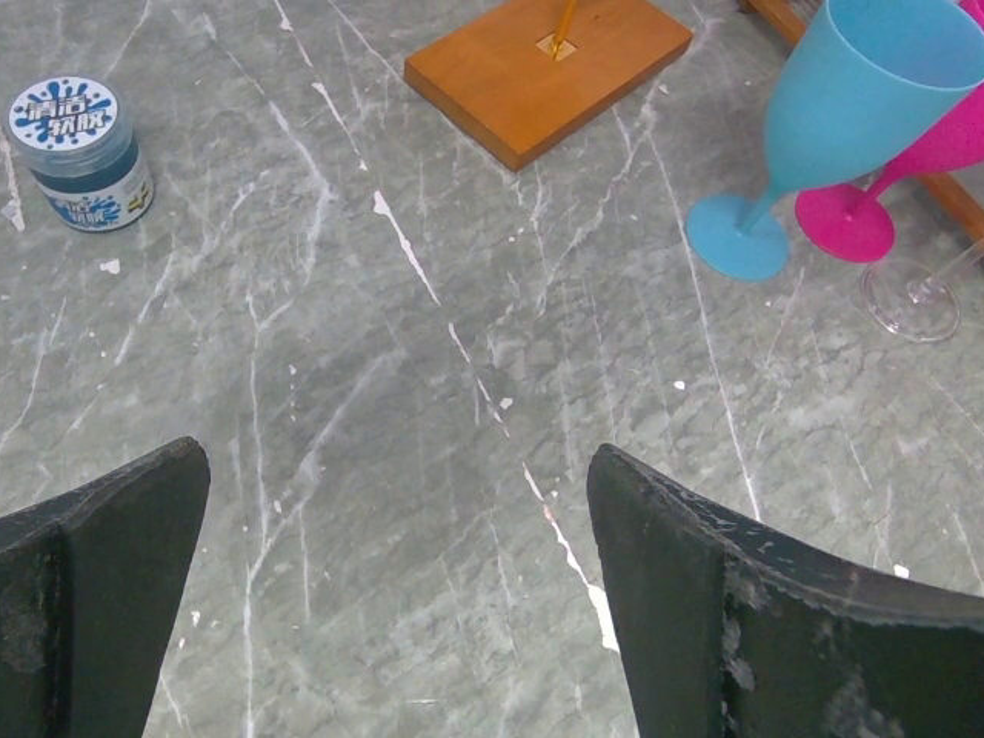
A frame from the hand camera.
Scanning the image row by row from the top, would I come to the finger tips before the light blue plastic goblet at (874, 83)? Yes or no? No
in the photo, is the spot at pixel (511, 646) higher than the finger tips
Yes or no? No
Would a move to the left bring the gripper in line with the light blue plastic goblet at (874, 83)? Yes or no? No
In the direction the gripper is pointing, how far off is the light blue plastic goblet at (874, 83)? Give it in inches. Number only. 8.9
